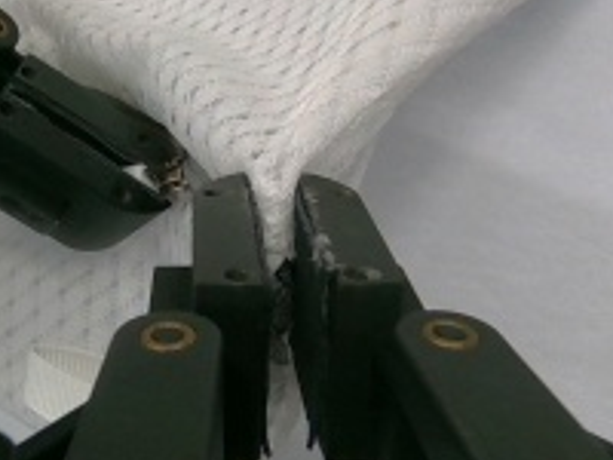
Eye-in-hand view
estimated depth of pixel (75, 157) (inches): 4.8
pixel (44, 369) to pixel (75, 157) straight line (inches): 2.3
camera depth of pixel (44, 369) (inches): 6.0
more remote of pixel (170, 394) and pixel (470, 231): pixel (470, 231)
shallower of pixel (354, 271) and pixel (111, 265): pixel (354, 271)
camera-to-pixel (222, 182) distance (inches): 4.2
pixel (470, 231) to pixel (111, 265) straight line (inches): 3.3
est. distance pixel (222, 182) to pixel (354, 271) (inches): 1.4
